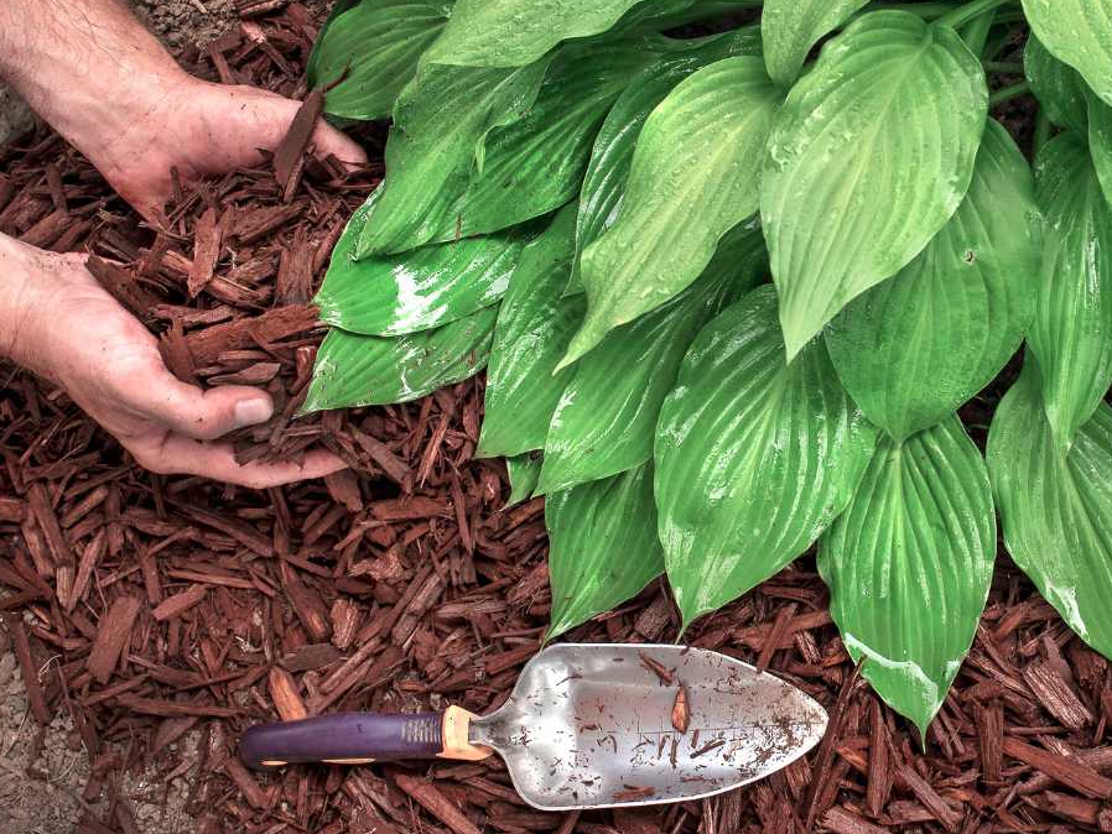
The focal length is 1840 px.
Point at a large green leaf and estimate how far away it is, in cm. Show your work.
Pixel: (868, 161)
Opposite edges: (790, 354), (931, 27)
Size in the image = √((931 - 790)² + (354 - 27)²) = 356 px
Real size ≈ 15.8 cm
Depth = focal length × real size / size in the image = 1840 × 15.8 / 356 = 81.7 cm
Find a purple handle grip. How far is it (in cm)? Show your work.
Pixel: (341, 739)
Opposite edges: (239, 746), (440, 731)
Size in the image = √((440 - 239)² + (746 - 731)²) = 202 px
Real size ≈ 10.5 cm
Depth = focal length × real size / size in the image = 1840 × 10.5 / 202 = 95.6 cm
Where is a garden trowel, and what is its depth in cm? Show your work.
Pixel: (585, 726)
Opposite edges: (239, 746), (822, 717)
Size in the image = √((822 - 239)² + (746 - 717)²) = 584 px
Real size ≈ 30.7 cm
Depth = focal length × real size / size in the image = 1840 × 30.7 / 584 = 96.7 cm
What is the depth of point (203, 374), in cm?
97.6
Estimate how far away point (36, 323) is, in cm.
96.3
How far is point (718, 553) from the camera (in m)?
0.938
